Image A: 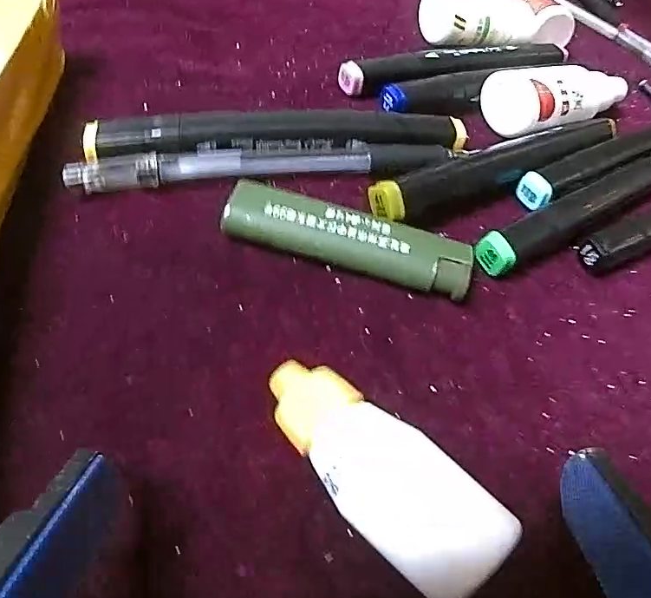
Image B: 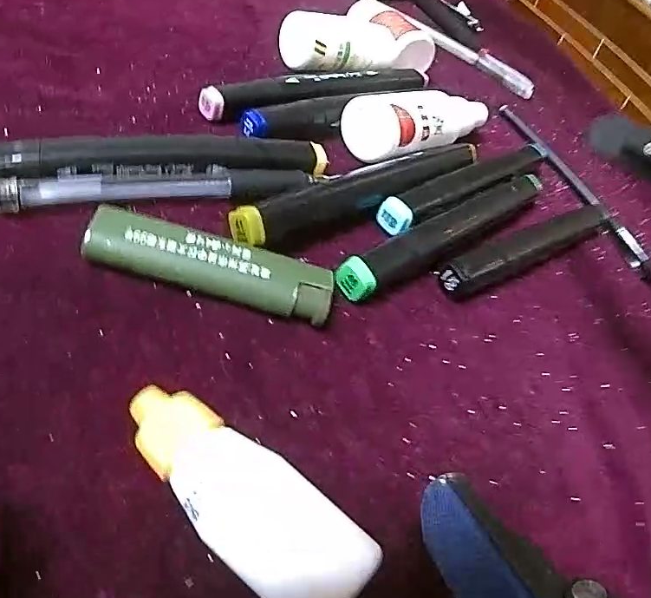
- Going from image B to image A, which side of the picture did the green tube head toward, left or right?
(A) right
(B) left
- (A)
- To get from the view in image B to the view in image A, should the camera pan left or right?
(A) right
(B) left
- (B)
